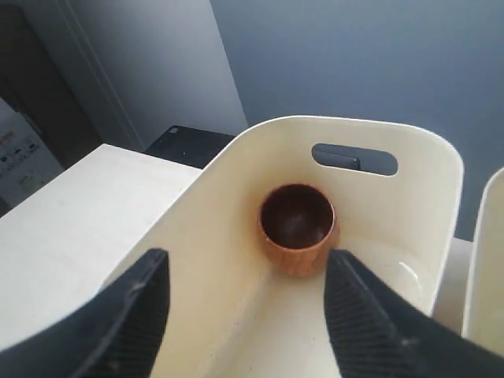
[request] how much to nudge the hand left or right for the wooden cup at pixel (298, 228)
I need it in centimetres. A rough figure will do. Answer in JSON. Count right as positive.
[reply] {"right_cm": 5}
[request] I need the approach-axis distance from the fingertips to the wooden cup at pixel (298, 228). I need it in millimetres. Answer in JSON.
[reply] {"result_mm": 239}
